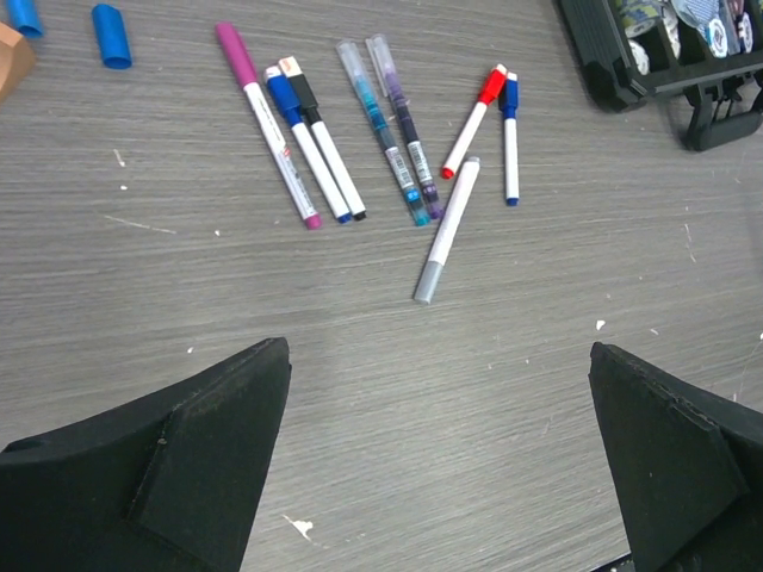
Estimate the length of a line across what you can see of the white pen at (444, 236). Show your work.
True size ≈ 12.1 cm
Edges: (420, 303), (474, 157)
Size in the image = √((474 - 420)² + (303 - 157)²) = 156 px
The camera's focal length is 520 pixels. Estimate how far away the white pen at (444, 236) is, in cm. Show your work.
Depth = focal length × true size / size in the image = 520 × 12.1 / 156 = 40.3 cm
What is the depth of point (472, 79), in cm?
41.8
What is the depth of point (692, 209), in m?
0.52
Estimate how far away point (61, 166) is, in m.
0.28
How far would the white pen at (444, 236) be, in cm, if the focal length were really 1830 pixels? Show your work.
Depth = focal length × true size / size in the image = 1830 × 12.1 / 156 = 141.9 cm
